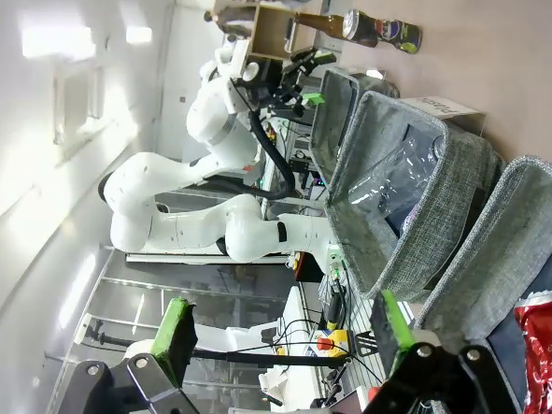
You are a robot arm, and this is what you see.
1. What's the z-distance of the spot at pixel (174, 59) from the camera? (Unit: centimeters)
From where the picture was taken, the spot at pixel (174, 59) is about 465.8 centimeters away.
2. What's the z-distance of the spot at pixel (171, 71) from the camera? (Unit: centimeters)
From where the picture was taken, the spot at pixel (171, 71) is about 470.8 centimeters away.
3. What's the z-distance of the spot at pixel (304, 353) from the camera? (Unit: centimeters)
From where the picture was taken, the spot at pixel (304, 353) is about 102.2 centimeters away.
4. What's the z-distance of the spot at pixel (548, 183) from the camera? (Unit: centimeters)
From where the picture was taken, the spot at pixel (548, 183) is about 22.5 centimeters away.
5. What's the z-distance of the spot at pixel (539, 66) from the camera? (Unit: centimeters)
From where the picture was taken, the spot at pixel (539, 66) is about 25.9 centimeters away.
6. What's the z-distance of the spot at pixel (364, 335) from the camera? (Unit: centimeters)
From where the picture was taken, the spot at pixel (364, 335) is about 66.4 centimeters away.
